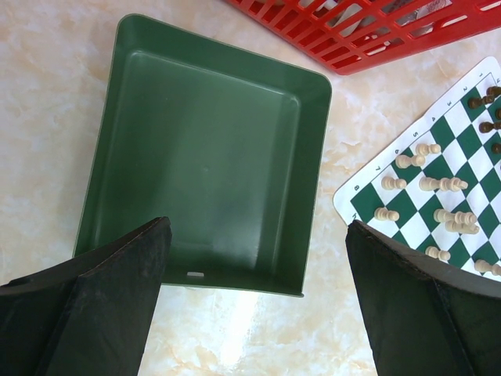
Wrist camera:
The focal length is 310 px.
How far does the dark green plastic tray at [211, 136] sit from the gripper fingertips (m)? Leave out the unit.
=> 0.17
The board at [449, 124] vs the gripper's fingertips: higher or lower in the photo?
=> higher
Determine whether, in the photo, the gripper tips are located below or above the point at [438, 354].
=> above
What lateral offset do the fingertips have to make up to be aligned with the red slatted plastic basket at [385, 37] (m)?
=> 0.10 right
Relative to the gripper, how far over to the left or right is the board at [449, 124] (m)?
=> 0.26 right
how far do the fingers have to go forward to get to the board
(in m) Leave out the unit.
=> 0.25
